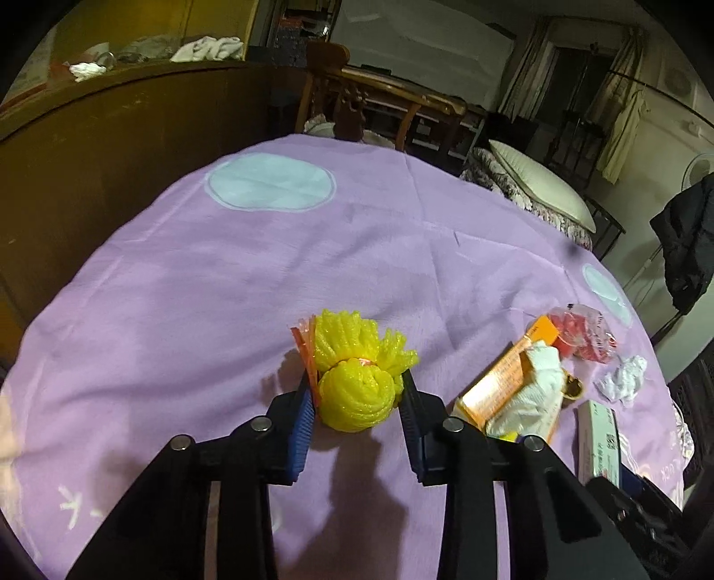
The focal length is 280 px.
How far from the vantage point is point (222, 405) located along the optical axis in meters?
0.119

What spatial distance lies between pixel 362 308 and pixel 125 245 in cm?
21.1

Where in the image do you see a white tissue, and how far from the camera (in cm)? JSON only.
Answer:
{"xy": [540, 379], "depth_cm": 13.5}

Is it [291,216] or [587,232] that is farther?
[587,232]

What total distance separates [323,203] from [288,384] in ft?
0.658

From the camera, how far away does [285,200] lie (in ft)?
0.854

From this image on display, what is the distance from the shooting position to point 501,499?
0.362 feet

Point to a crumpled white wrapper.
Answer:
[625,377]

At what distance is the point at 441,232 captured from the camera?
29.4 cm

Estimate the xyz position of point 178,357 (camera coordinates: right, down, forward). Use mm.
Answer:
(-101, 29, 127)

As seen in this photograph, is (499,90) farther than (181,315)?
Yes

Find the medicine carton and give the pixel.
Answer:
(598, 442)

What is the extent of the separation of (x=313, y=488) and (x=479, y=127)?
3542 millimetres

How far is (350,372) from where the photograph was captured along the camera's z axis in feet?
0.317

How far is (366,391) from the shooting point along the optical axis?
9.3cm

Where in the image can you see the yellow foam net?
[357, 379]

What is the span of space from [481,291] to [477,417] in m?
0.139

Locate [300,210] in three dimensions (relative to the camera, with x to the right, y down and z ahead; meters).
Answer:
(-0.056, -0.091, 0.252)

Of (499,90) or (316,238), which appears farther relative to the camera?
(499,90)

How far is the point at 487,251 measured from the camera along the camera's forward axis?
294mm

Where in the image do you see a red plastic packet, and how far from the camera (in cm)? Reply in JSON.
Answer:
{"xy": [580, 335], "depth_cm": 19.3}

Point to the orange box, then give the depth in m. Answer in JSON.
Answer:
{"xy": [504, 379], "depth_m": 0.143}

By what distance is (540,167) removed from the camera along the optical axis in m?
1.004
